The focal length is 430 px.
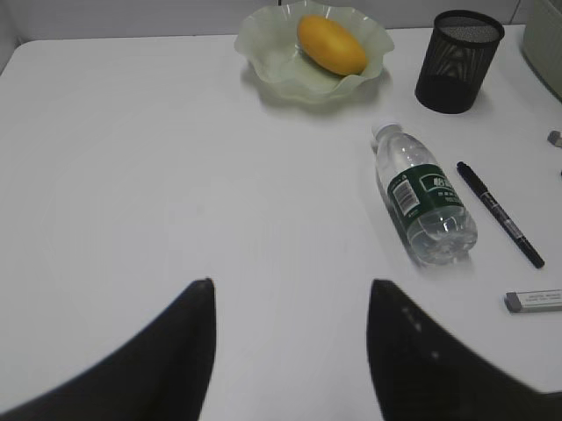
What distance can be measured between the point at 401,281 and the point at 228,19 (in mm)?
480

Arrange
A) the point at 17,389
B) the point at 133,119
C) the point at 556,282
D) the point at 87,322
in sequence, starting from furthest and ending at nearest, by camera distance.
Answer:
1. the point at 133,119
2. the point at 556,282
3. the point at 87,322
4. the point at 17,389

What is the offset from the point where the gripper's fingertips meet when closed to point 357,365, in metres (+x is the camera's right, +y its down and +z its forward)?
(0.059, 0.101, 0.228)

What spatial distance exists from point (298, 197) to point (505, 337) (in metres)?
0.228

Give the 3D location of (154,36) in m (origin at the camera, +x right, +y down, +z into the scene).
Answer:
(-0.197, -0.246, 0.673)

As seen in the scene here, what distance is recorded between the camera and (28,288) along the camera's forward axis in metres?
0.383

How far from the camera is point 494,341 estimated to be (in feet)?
1.198

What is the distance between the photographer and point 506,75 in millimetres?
632

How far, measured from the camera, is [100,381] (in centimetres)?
7.2

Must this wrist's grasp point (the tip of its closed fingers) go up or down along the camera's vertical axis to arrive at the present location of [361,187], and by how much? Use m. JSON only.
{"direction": "up", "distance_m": 0.044}

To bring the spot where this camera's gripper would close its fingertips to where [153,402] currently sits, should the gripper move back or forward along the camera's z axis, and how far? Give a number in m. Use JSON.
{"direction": "back", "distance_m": 0.049}

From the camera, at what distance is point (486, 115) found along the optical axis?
569mm

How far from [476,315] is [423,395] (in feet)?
1.125

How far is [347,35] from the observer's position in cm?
59.5

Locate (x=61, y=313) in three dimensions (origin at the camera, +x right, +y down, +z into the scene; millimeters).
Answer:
(-185, 100, 368)

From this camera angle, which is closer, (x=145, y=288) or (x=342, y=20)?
(x=145, y=288)

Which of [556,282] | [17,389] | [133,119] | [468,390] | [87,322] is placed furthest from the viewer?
[133,119]

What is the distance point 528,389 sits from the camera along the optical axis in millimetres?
70

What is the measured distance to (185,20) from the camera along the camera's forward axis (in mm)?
661

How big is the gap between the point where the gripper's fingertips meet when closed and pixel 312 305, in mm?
269

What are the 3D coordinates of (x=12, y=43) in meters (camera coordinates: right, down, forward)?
(-0.388, -0.220, 0.629)

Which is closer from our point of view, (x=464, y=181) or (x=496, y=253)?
(x=496, y=253)

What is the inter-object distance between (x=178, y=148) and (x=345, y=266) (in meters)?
0.241

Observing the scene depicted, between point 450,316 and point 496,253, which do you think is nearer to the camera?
point 450,316

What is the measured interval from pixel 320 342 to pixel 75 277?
22.4cm

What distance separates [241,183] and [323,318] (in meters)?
0.176

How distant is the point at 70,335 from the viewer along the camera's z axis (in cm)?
35.6
